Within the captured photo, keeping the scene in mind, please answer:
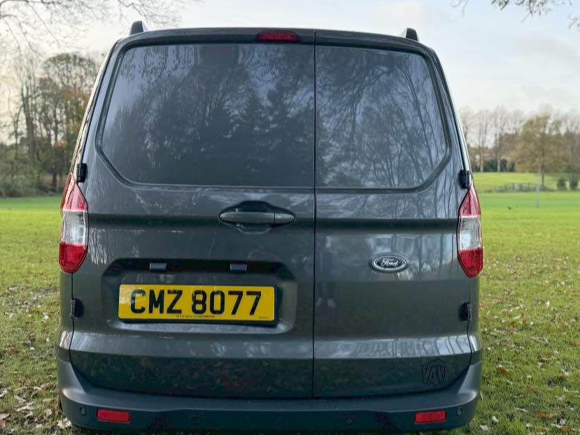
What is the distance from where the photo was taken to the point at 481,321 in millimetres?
6264

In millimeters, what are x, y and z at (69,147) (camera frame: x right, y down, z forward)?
(-17861, -5651, 44500)

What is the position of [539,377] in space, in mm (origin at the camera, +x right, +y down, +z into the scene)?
(1942, 1245, 4437)

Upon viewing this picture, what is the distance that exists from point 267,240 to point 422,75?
103 cm

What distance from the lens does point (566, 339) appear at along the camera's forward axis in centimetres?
555

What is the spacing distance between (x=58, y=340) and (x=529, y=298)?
6.57 m

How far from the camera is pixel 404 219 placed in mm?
2339

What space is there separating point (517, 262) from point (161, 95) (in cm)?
992

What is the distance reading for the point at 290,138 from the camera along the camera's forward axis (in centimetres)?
234

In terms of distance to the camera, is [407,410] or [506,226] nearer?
[407,410]

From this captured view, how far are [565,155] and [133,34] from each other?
217 feet

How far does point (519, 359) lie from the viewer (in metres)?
4.91

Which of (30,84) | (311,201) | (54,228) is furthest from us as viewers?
(30,84)

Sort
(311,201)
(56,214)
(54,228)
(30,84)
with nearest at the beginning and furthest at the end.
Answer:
(311,201)
(54,228)
(56,214)
(30,84)

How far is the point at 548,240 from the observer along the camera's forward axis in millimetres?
14743

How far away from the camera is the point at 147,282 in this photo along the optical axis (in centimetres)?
232

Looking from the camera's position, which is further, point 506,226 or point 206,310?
point 506,226

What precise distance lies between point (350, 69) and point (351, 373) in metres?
1.30

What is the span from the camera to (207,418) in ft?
7.51

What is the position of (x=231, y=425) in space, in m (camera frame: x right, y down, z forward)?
(-0.24, 0.85, 2.30)

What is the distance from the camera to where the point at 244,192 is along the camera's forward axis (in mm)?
2275

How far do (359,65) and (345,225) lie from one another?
2.36 feet

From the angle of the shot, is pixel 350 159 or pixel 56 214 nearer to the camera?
pixel 350 159
